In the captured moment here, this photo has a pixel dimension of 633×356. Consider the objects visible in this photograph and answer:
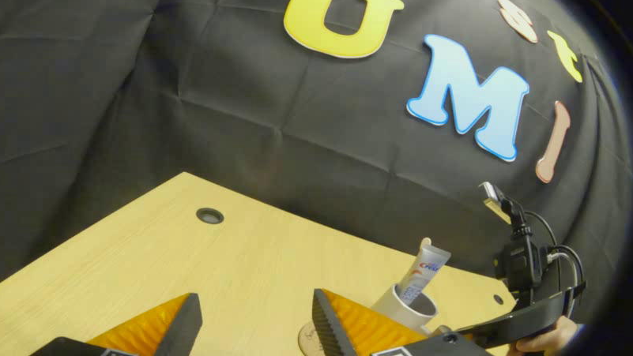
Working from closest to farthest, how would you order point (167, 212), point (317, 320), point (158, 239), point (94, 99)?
point (317, 320), point (158, 239), point (167, 212), point (94, 99)

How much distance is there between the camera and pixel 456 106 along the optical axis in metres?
0.671

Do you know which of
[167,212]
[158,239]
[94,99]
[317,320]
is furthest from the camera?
[94,99]

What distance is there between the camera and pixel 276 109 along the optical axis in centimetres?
70.9

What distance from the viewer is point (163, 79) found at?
67.7 cm

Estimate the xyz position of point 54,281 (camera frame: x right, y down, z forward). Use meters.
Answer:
(-0.319, 0.154, 0.161)

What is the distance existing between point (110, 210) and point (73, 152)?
36.3 cm

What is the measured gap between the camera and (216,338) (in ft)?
0.771

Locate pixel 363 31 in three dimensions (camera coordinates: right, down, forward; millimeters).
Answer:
(174, -509, 657)

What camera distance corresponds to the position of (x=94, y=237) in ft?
0.886

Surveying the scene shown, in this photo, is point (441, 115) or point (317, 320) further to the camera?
point (441, 115)

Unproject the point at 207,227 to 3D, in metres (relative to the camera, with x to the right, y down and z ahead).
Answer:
(-0.209, 0.111, 0.449)

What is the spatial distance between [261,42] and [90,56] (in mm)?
548

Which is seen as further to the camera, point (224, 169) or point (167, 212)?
point (224, 169)

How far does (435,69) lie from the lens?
661 mm

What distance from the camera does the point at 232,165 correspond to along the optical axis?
74.3 centimetres

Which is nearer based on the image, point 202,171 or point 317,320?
point 317,320

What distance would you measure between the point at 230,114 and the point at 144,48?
47.0 cm

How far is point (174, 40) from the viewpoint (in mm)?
644

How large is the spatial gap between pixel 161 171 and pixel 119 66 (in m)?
0.472

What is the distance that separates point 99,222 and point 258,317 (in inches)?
12.51

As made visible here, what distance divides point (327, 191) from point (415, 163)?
28.4 centimetres

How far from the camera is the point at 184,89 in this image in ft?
2.262
